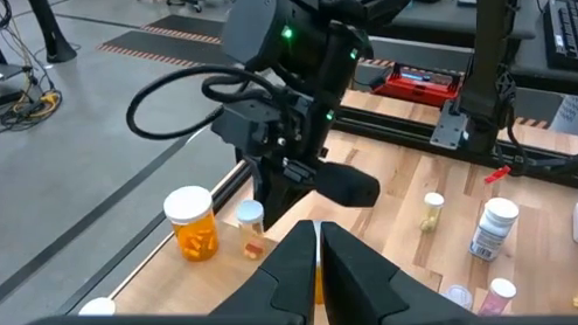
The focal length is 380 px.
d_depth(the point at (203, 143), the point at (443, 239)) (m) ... 1.73
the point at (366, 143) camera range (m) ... 0.78
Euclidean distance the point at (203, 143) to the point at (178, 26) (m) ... 2.14
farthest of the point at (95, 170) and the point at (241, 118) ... point at (95, 170)
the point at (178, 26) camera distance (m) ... 3.89
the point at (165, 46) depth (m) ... 3.50
